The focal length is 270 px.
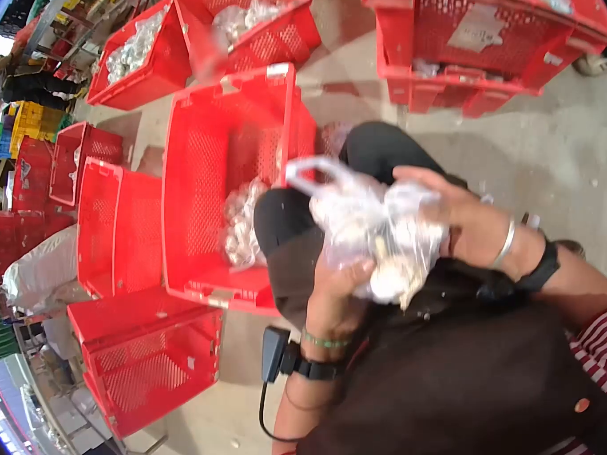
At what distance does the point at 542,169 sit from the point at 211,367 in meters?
1.526

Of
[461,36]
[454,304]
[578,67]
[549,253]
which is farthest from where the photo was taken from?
[578,67]

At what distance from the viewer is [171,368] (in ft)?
3.364

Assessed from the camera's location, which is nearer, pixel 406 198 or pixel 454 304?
pixel 406 198

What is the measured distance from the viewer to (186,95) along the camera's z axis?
718mm

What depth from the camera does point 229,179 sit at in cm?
101.1

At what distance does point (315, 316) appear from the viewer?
292 millimetres

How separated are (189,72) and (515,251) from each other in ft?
4.621

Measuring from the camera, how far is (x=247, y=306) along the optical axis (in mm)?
645

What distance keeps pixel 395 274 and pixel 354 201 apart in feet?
0.272

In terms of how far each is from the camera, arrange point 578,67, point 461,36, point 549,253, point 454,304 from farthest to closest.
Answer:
point 578,67 → point 461,36 → point 454,304 → point 549,253

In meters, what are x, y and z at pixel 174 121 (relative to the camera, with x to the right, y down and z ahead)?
(-0.409, -0.311, 0.723)

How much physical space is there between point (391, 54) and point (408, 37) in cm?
6.5

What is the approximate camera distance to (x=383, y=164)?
0.366 metres

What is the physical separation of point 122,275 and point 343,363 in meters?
0.994

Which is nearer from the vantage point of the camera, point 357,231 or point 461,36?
point 357,231

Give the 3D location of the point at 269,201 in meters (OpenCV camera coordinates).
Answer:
(-0.059, -0.043, 0.461)

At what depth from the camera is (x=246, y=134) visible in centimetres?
97.9

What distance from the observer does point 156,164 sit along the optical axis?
1221mm

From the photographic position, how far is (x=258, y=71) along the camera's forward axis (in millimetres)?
636

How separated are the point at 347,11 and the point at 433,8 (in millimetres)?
686

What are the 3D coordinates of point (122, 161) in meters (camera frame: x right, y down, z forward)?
(-1.005, -0.338, 1.206)

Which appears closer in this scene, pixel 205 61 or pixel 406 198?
pixel 406 198
